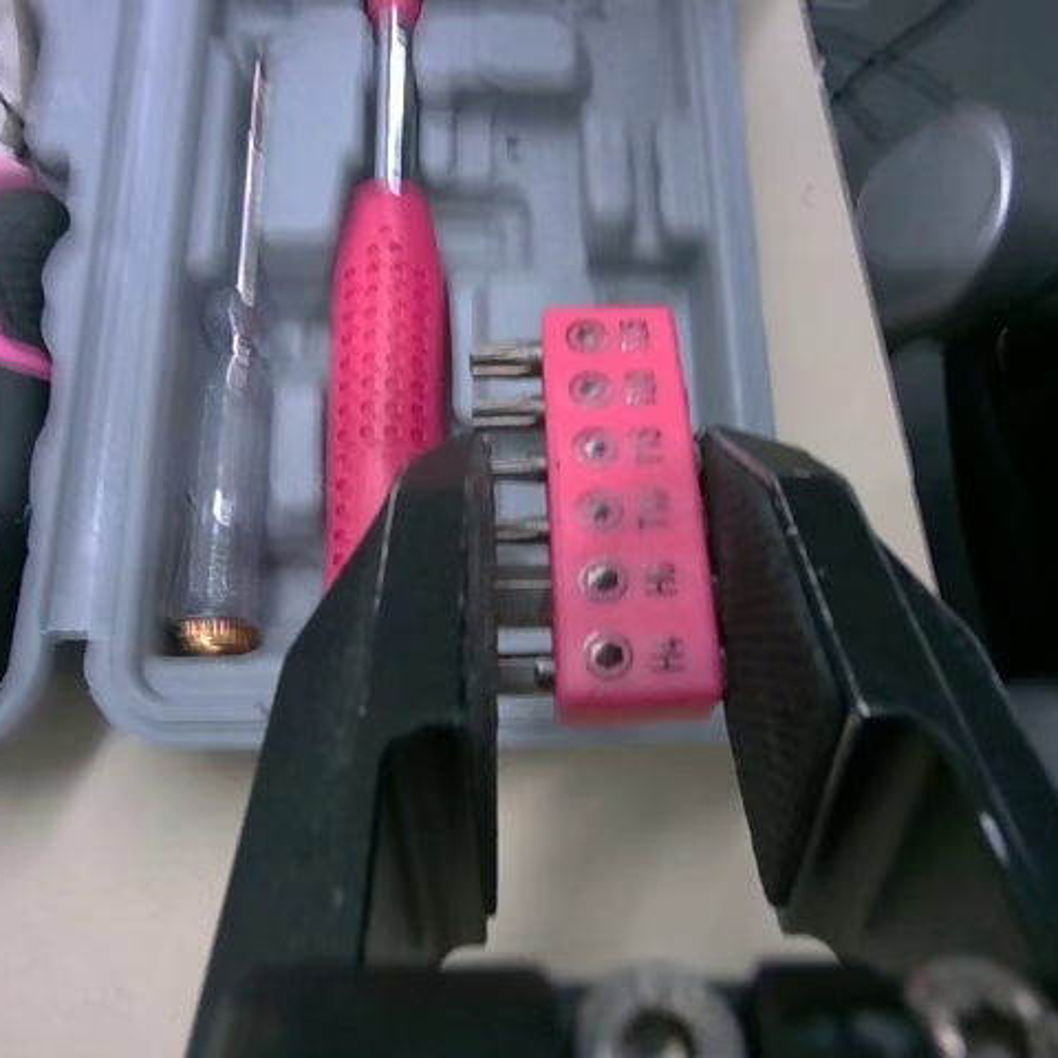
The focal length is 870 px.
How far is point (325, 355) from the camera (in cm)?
17.2
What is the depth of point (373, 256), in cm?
17.2
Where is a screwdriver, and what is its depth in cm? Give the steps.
Pixel: (386, 413)
Edges: (333, 292), (444, 292)
Span in pixels = 444 − 333 = 111 px
True span ≈ 2.2 cm
Depth = focal length × true span / span in pixels = 870 × 2.2 / 111 = 17.2 cm
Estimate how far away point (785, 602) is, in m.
0.07
